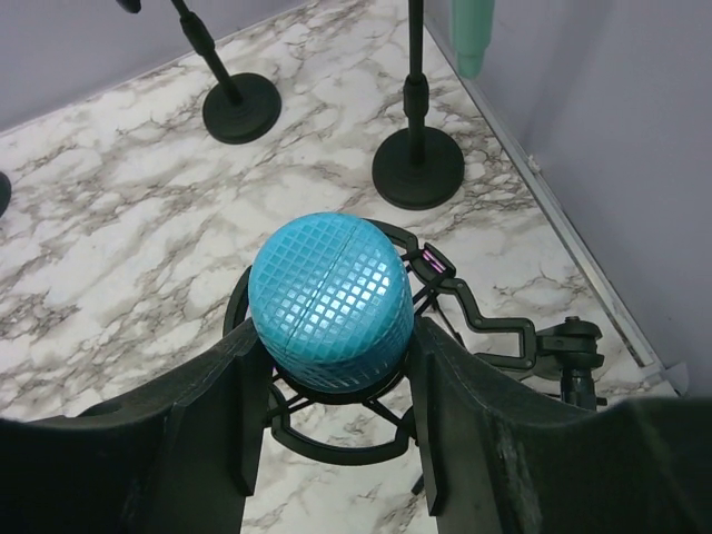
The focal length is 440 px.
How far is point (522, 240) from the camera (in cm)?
48.3
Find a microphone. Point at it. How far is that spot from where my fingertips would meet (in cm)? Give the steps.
Where the fingertips would meet: pixel (341, 327), depth: about 14.9 cm
Microphone: pixel (334, 358), depth: about 10.0 cm
Ahead = object depth - fingertip depth = 10.0 - 14.9 = -4.9 cm
Right of the fingertips: about 0.0 cm
Down from the fingertips: about 0.1 cm
Straight-line distance = sqrt(ahead^2 + right^2 + down^2) = sqrt((-4.9)^2 + 0.0^2 + 0.1^2) = 4.9 cm
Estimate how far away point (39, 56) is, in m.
0.586
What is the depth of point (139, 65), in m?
0.646
